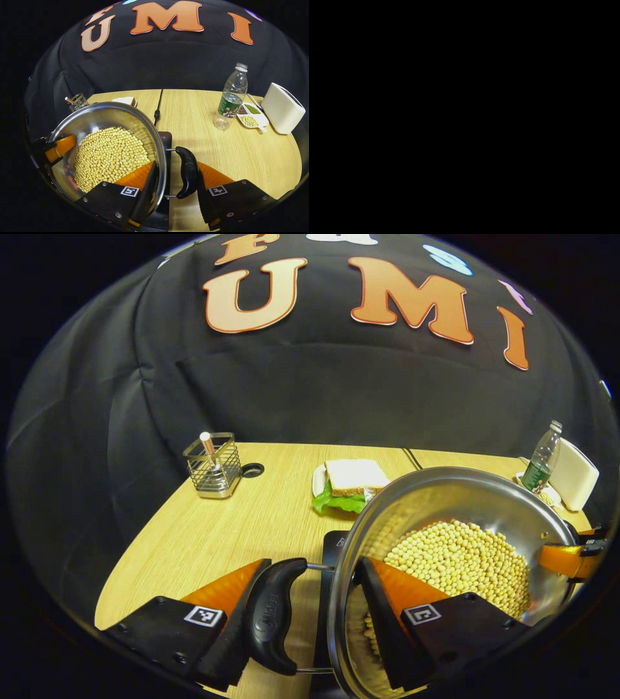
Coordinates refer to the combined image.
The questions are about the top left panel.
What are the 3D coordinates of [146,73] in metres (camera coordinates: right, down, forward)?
(-0.054, -0.260, 0.511)

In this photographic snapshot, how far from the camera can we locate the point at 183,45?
365 mm

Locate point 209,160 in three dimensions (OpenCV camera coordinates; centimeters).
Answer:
(12.9, 12.3, 20.2)

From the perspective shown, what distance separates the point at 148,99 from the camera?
455mm

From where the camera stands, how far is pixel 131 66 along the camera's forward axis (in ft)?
1.603

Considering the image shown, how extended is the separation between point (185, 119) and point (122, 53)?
48.8 cm

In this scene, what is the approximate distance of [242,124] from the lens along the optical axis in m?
0.258

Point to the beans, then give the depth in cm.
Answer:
(110,156), 18.3 cm

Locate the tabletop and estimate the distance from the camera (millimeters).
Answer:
(239, 154), 184 millimeters

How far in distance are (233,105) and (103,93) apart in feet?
2.262

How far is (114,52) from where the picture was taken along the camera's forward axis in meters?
0.432

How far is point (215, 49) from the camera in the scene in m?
0.338

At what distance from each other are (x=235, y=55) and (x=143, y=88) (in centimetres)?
56.9

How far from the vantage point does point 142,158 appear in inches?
6.94

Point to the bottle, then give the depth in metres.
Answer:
(231, 98), 0.190 metres

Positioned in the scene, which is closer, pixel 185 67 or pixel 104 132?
pixel 104 132

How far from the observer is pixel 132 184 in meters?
0.077

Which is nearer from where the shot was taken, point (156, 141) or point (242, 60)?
point (156, 141)

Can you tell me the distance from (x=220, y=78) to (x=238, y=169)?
51.0cm

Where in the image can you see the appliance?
[283,107]

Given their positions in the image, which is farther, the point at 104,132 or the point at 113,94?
the point at 113,94
